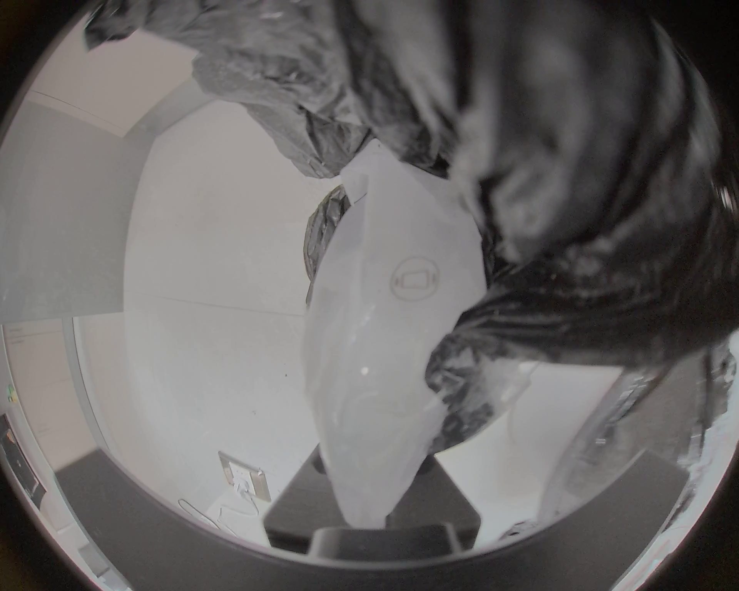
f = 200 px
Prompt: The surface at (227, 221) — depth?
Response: 0.287 meters.

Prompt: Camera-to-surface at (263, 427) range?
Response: 0.301 meters.

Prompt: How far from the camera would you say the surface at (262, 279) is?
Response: 0.284 meters.

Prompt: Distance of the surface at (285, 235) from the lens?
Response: 0.273 meters.

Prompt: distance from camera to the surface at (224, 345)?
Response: 0.306 meters.

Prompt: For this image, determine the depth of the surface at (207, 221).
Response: 0.293 meters.

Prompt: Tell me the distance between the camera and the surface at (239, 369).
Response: 0.304 meters.

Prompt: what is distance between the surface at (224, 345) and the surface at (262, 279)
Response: 0.153 meters.

